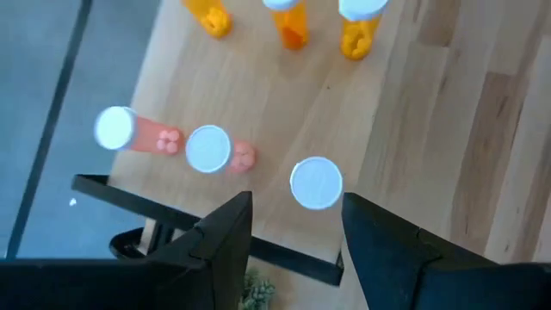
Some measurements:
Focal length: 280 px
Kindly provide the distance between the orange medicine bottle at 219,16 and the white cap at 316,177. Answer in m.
0.15 metres.
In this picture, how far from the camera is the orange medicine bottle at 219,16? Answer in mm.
206 millimetres.
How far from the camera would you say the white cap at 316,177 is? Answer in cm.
14 centimetres.
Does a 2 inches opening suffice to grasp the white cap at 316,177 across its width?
Yes.
